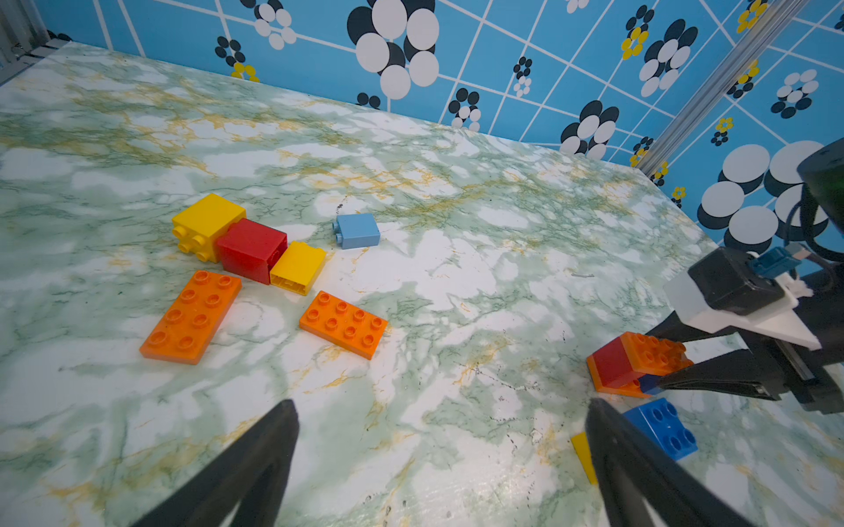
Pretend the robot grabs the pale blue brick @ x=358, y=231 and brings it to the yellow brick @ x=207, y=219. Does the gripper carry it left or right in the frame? Left
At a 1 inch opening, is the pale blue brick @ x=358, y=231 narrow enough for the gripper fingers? No
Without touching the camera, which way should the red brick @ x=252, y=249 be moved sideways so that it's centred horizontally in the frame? Right
